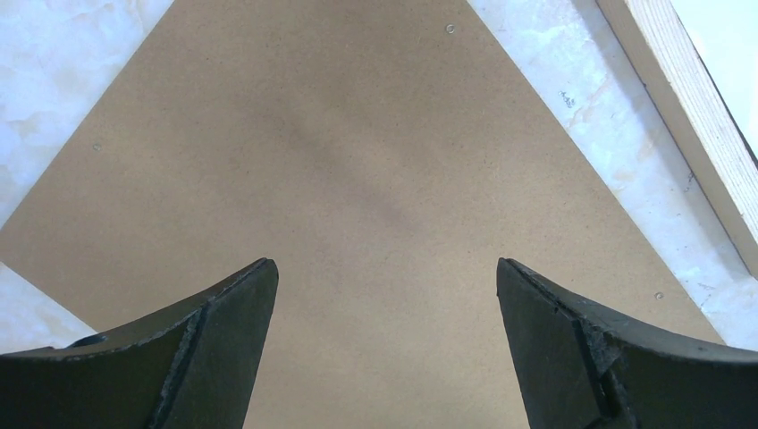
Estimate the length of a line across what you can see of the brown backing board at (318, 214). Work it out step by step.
Actual span ~ 36.1 cm
Edge pixels: (14, 214), (625, 214)
Span in the image = 625 - 14 = 611 px
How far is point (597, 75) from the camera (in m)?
0.19
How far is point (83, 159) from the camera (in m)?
0.22
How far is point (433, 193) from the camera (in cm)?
21.5
